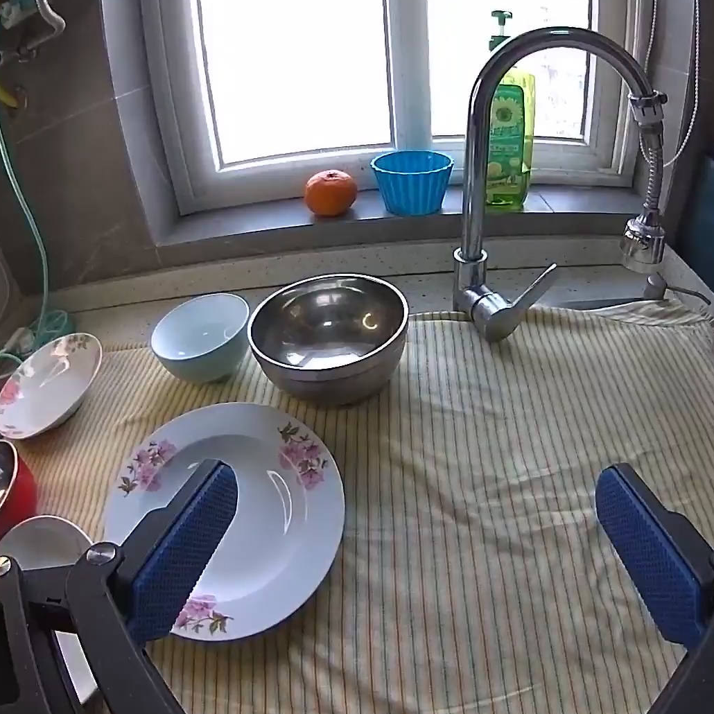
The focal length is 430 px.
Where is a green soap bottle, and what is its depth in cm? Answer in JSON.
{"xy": [514, 98], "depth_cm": 47.1}
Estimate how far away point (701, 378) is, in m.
0.38
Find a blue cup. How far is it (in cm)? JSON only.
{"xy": [414, 179], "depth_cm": 51.7}
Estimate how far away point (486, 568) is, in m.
0.27
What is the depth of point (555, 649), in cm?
21.8
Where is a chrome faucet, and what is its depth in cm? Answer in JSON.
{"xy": [495, 317], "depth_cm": 41.8}
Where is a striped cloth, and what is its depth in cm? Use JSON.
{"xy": [475, 617], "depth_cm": 23.9}
